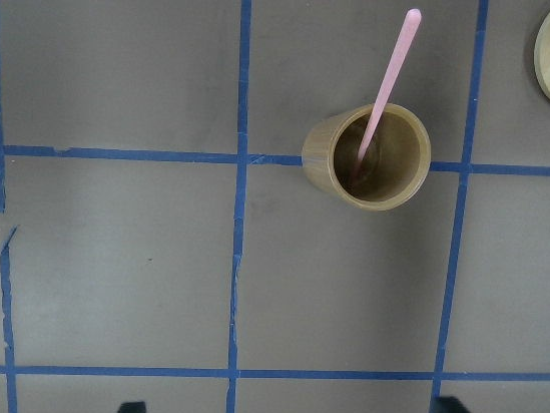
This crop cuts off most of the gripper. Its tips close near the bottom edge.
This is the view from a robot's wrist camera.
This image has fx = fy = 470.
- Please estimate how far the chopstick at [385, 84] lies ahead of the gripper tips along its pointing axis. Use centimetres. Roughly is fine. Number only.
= 18
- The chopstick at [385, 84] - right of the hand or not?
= yep
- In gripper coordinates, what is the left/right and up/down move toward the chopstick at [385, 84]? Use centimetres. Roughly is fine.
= 8 right, then 15 up
